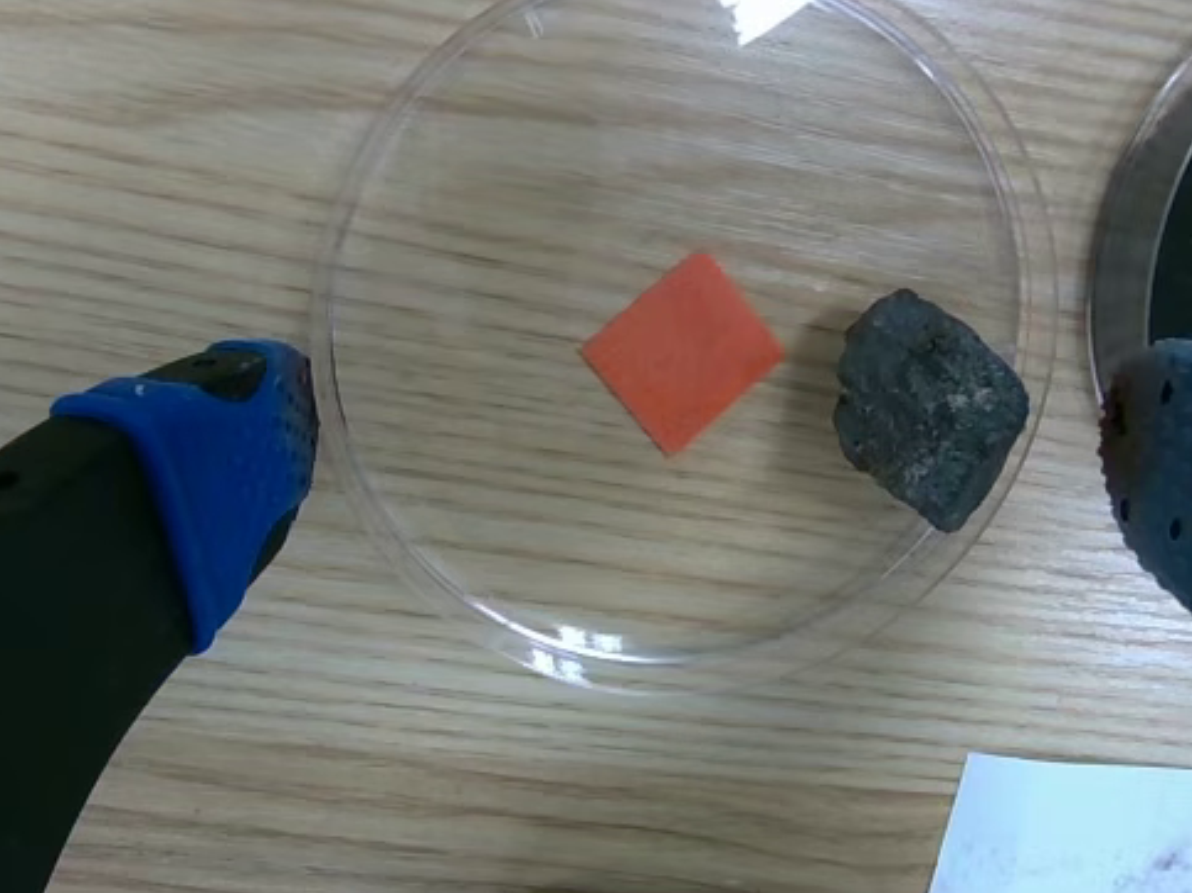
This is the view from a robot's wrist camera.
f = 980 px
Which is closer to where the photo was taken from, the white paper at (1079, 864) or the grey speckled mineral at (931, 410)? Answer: The closer one is the grey speckled mineral.
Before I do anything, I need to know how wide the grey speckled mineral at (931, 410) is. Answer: Around 25 millimetres, I'd say.
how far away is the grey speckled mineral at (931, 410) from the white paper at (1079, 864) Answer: roughly 93 millimetres
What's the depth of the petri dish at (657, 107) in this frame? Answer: Estimated at 122 millimetres.
